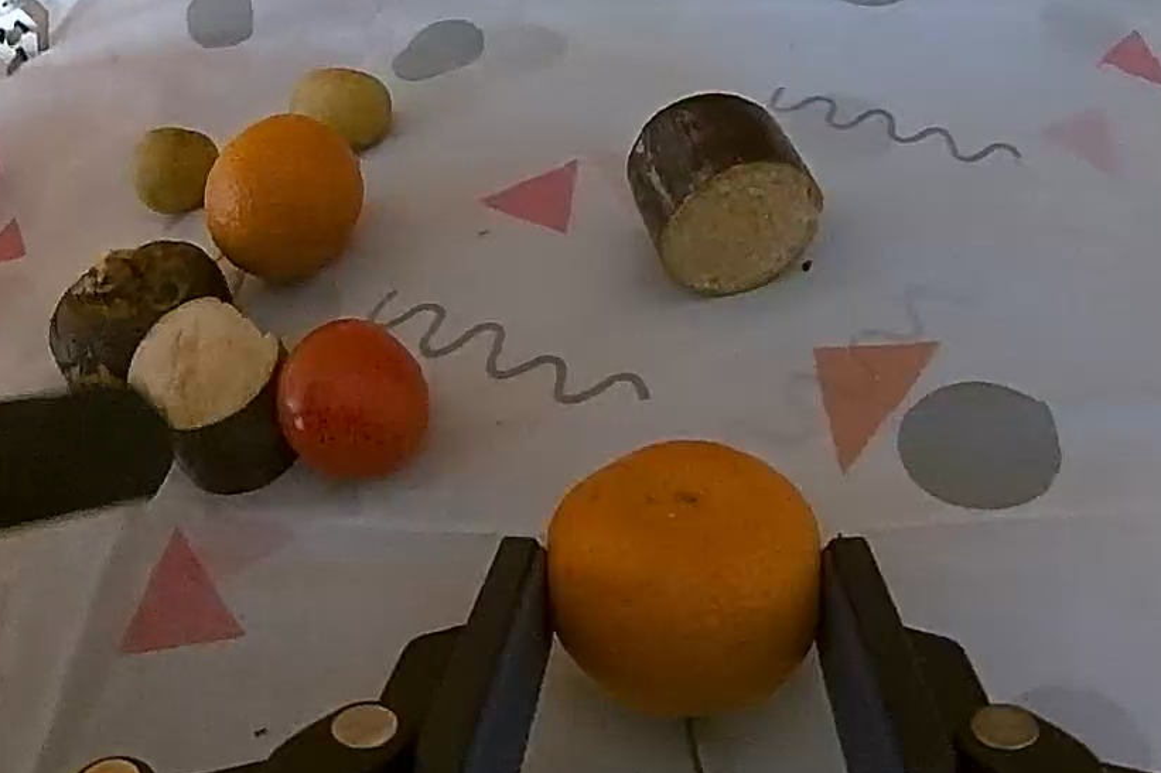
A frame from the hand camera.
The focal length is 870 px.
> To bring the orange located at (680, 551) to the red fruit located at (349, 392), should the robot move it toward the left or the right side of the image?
Left.
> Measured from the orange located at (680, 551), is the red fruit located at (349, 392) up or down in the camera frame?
Up.
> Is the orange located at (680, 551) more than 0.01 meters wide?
Yes.
